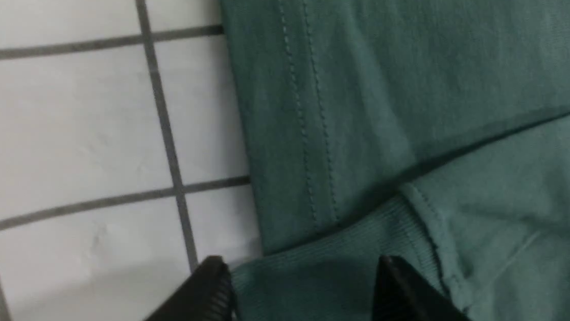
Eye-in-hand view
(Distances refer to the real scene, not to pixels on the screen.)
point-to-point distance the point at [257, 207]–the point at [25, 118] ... 61 millimetres
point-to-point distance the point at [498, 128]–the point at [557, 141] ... 18 millimetres
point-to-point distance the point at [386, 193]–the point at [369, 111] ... 24 millimetres
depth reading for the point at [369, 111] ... 128 millimetres
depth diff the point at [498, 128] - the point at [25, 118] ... 20 millimetres
